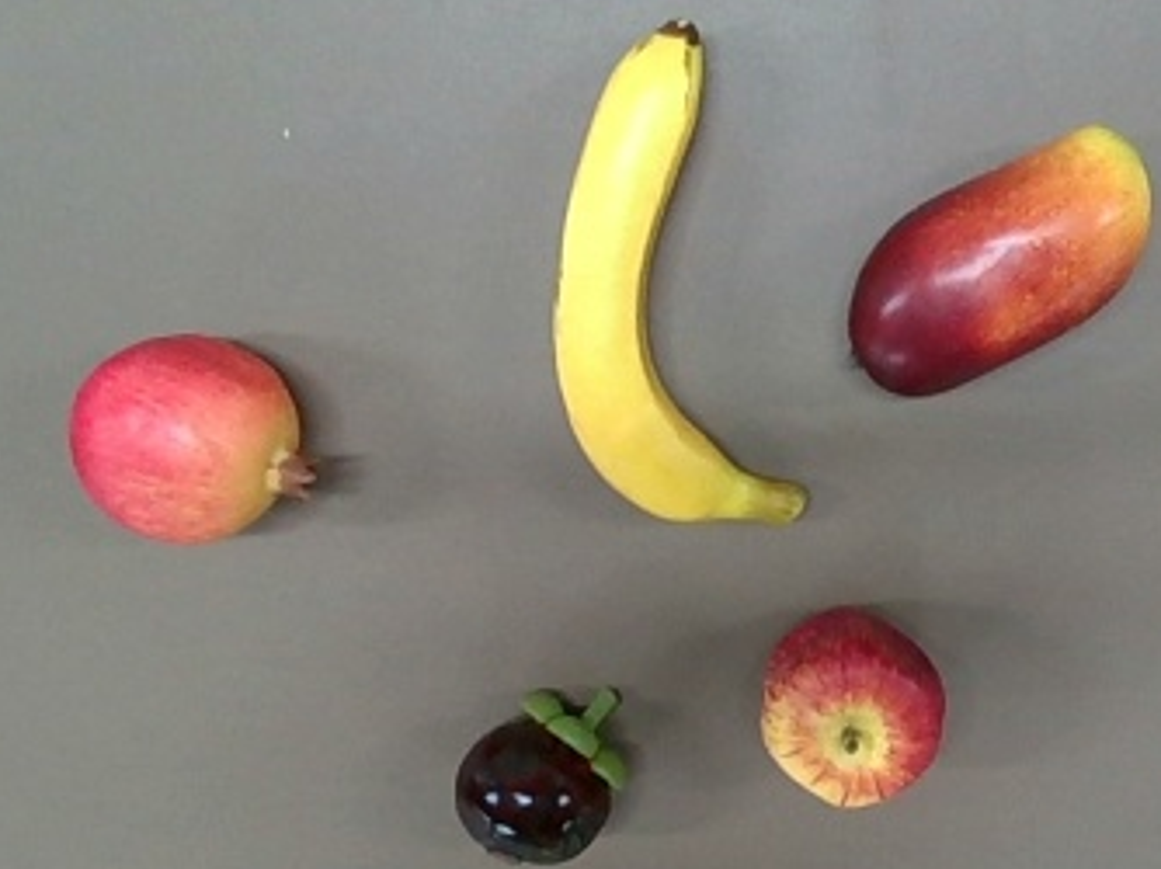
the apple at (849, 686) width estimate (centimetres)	7.3
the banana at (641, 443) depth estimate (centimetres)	50.3
